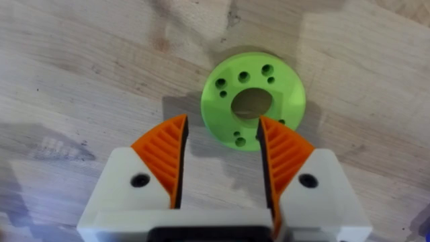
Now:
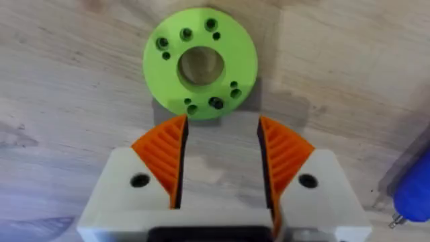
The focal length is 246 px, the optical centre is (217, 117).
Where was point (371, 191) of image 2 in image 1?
[403, 229]
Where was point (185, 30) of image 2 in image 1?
[242, 73]
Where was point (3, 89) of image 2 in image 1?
[74, 110]
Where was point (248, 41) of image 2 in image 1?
[299, 85]
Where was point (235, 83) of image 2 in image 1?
[283, 121]
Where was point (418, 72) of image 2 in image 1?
out of view
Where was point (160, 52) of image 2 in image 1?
[219, 90]
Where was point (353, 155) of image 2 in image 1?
[387, 193]
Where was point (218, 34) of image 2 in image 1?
[272, 78]
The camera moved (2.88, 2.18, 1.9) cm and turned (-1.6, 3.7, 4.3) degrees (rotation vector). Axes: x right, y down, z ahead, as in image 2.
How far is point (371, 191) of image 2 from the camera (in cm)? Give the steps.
In image 1: (403, 229)
Lens distortion: small
Without the rotation = (403, 229) rotated by (1.6, -3.7, -4.3) degrees = (384, 203)
Parallax in x = 384 - 371 = 13 px
Pixels from centre = 384 - 217 = 167 px
Depth = (focal length × move right - pixels from centre × move ahead) / parallax = (246 × 2.88 - 167 × 1.9) / 13 = (708.48 - 317.3) / 13 = 391.18 / 13 = 30.1 cm
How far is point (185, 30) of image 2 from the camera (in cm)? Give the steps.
In image 1: (242, 73)
Lens distortion: small
Without the rotation = (242, 73) rotated by (1.6, -3.7, -4.3) degrees = (223, 65)
Parallax in x = 223 - 185 = 38 px
Pixels from centre = 223 - 217 = 6 px
Depth = (focal length × move right - pixels from centre × move ahead) / parallax = (246 × 2.88 - 6 × 1.9) / 38 = (708.48 - 11.4) / 38 = 697.08 / 38 = 18.3 cm
